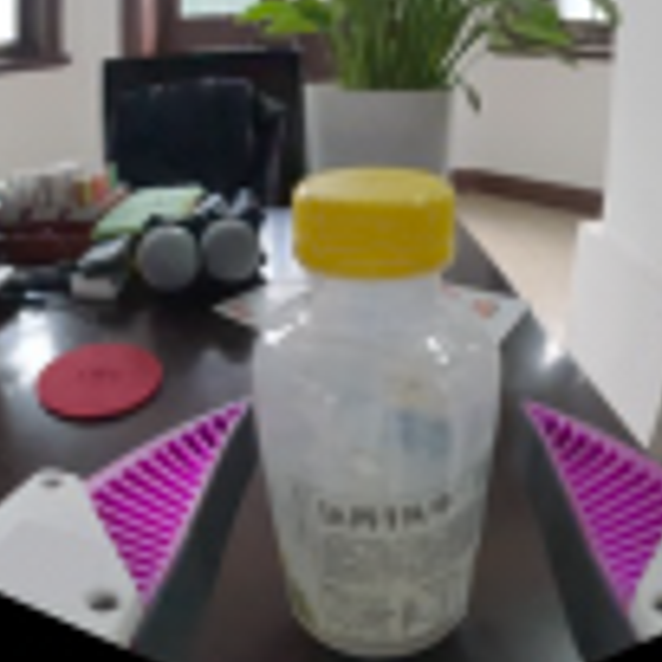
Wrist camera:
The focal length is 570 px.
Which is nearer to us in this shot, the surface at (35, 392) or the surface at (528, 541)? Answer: The surface at (528, 541).
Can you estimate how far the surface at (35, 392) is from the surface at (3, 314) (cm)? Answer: 18.6 cm.
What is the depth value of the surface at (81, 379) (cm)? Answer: 47.2 cm.
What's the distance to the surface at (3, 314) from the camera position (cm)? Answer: 58.6 cm.
